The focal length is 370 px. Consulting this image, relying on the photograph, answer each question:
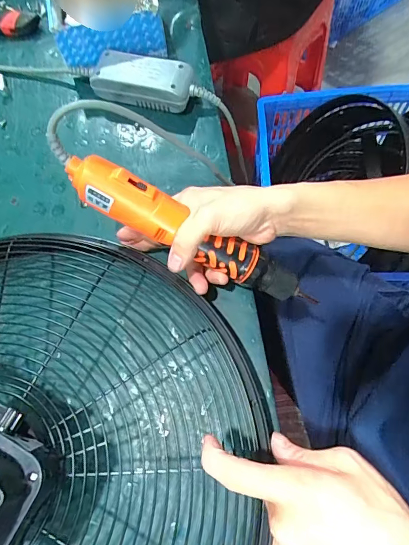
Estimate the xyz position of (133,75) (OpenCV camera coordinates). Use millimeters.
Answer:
(-84, -232, 438)

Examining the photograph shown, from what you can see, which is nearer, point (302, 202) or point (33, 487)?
point (33, 487)

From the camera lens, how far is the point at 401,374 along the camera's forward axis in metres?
0.38

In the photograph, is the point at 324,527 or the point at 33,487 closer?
the point at 324,527

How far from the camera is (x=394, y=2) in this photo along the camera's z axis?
1.37 m

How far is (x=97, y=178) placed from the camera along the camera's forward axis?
1.028ft

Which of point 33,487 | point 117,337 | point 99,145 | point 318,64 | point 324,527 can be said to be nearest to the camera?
point 324,527

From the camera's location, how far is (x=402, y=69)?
4.337 feet

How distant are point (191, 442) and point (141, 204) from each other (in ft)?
0.73

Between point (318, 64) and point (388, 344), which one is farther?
point (318, 64)

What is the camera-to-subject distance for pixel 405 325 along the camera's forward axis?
464 mm

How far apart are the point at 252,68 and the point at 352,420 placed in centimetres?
89.6

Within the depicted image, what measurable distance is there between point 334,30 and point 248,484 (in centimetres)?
160.1

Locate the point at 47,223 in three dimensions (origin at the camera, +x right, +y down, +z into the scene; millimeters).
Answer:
(-182, -57, 431)

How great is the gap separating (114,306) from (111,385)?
0.258ft

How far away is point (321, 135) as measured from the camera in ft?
3.28

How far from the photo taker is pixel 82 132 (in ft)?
1.51

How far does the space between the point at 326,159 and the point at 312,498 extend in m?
1.03

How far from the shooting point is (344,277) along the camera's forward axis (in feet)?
1.75

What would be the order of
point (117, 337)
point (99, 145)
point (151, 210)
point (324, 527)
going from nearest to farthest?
point (324, 527) → point (151, 210) → point (117, 337) → point (99, 145)

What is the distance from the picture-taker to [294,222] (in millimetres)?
354

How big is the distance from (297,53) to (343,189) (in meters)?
0.76

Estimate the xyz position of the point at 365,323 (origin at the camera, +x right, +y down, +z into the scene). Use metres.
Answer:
(0.212, 0.068, 0.491)
